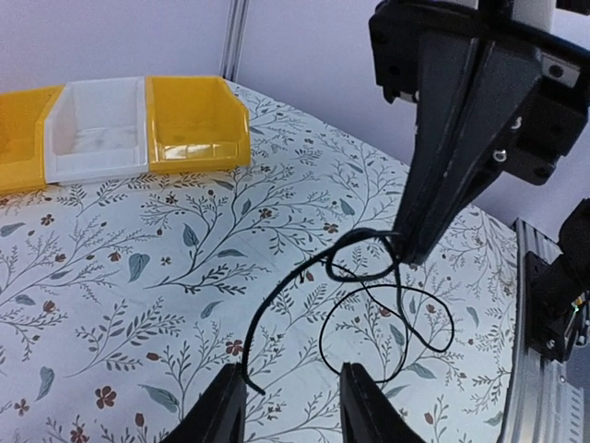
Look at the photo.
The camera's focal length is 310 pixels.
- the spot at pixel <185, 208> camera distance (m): 0.326
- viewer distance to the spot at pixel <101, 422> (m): 0.151
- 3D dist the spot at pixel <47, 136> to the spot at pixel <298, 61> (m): 0.516
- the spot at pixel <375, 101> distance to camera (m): 0.559
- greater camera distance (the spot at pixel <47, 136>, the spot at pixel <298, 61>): spot at pixel <298, 61>
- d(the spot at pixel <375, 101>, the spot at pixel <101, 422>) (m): 0.612
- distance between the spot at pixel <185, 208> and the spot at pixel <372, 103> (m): 0.415
